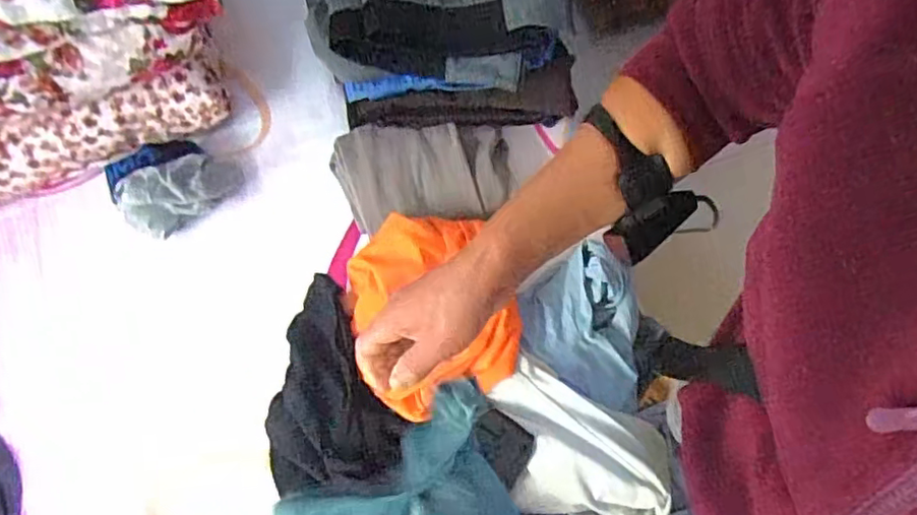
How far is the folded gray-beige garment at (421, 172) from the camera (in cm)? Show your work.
Edges: (332, 174), (508, 150)
Real size ≈ 23.1 cm
Size in pixels = sqrt((508 - 332)^2 + (174 - 150)^2) = 178 px
Focal length ≈ 620 px
Distance = focal length * real size / size in pixels = 620 * 23.1 / 178 = 80.5 cm
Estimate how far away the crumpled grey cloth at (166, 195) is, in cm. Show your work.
Edges: (125, 222), (236, 163)
Real size ≈ 16.6 cm
Size in pixels = sqrt((236 - 125)^2 + (222 - 163)^2) = 126 px
Distance = focal length * real size / size in pixels = 620 * 16.6 / 126 = 81.7 cm
